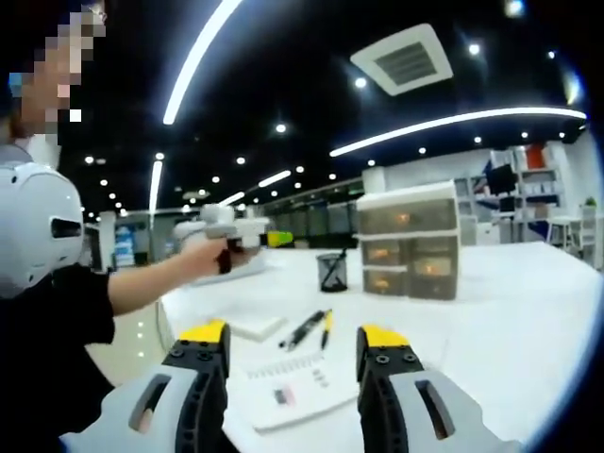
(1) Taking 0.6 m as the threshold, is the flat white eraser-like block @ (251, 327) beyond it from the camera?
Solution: no
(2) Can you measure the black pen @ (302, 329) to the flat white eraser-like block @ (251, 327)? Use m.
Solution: 0.09
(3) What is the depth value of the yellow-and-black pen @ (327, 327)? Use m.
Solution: 0.31
